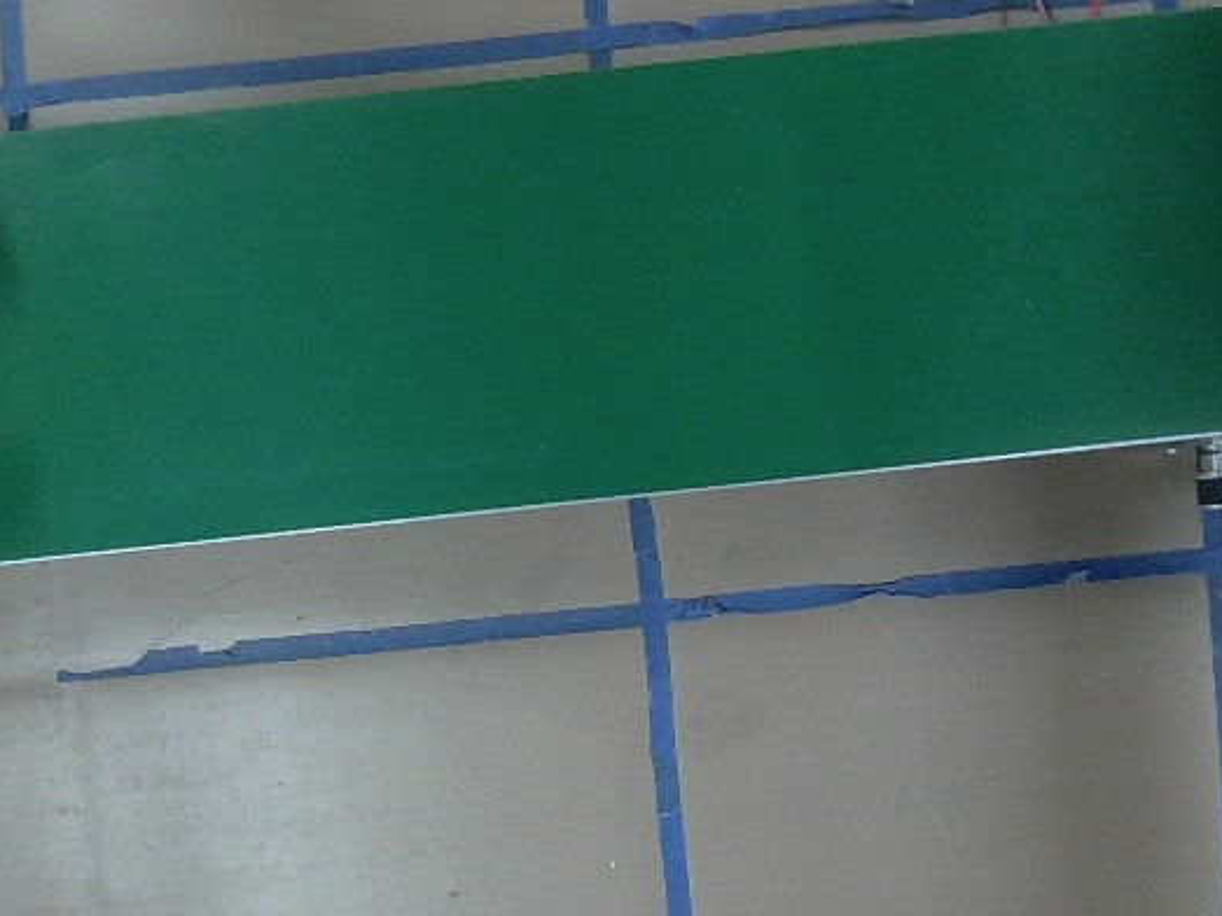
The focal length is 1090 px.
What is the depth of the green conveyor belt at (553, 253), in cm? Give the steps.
Actual size ≈ 14.8 cm
Edge pixels: (535, 79), (580, 497)
Size in pixels = √((580 − 535)² + (497 − 79)²) = 420 px
Distance = focal length × actual size ÷ size in pixels = 1090 × 14.8 ÷ 420 = 38.4 cm
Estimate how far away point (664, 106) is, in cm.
38.2
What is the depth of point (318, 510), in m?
0.382
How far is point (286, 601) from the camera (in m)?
0.453
